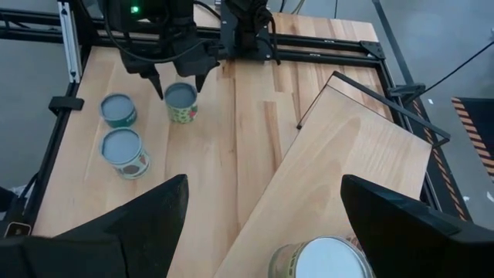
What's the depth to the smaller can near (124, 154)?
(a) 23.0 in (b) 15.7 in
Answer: b
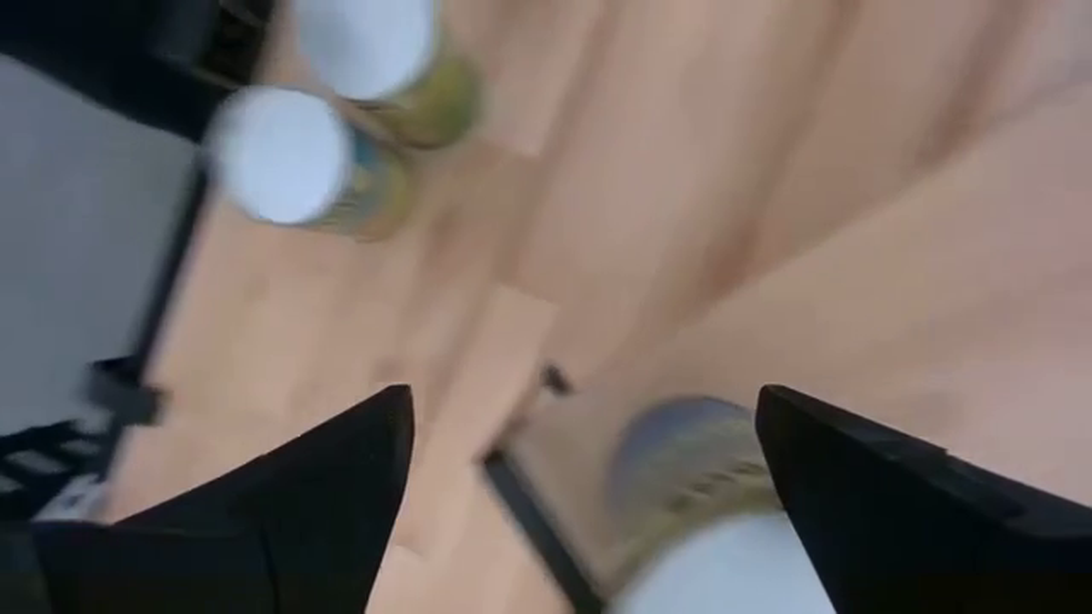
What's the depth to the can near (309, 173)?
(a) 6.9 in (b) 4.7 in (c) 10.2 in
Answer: c
